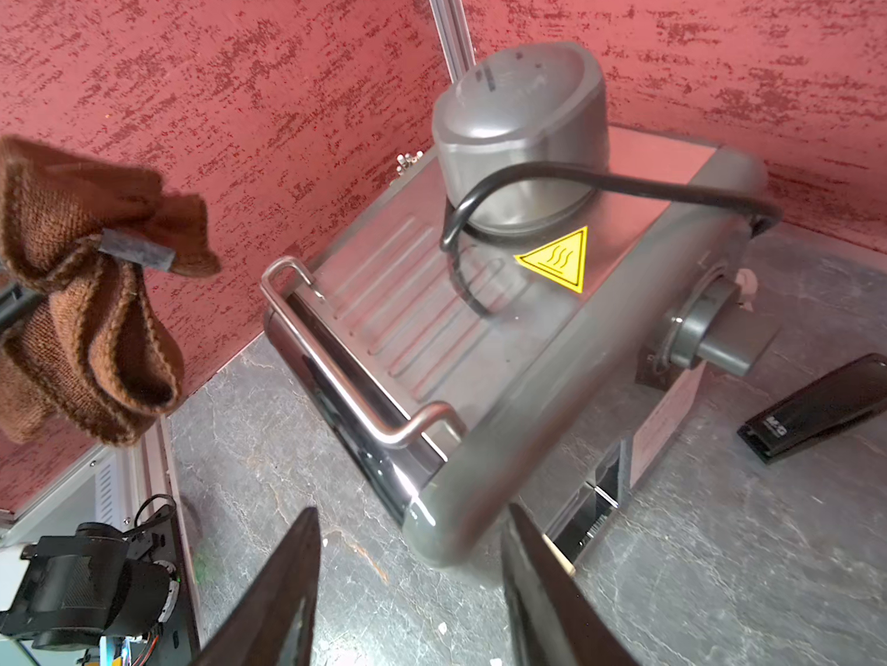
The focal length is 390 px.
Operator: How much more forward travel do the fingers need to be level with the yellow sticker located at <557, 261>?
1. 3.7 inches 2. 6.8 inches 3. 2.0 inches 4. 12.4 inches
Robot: 1
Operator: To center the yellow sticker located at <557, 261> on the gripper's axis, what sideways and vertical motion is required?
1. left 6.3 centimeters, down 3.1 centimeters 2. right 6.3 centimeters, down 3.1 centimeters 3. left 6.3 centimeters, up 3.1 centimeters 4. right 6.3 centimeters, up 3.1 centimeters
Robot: 4
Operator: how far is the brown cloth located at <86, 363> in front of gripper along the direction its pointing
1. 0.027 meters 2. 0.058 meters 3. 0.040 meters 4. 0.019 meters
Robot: 2
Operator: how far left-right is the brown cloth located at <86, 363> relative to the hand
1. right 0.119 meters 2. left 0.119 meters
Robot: 2
